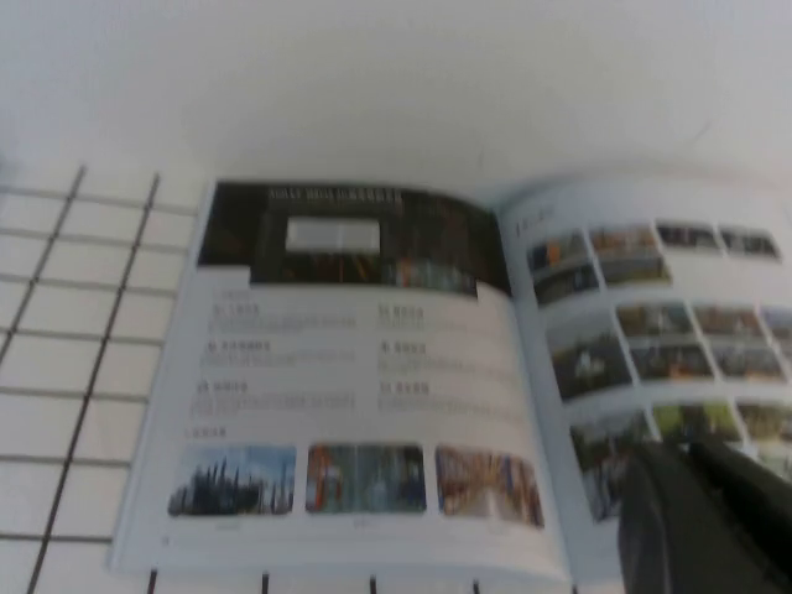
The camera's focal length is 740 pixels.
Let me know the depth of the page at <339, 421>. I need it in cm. Somewhere near 38.6 cm.
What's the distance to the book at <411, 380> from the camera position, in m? Roughly 0.409 m.
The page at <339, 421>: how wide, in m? Approximately 0.204 m.
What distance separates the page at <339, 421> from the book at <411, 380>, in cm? Just about 4.8 cm.
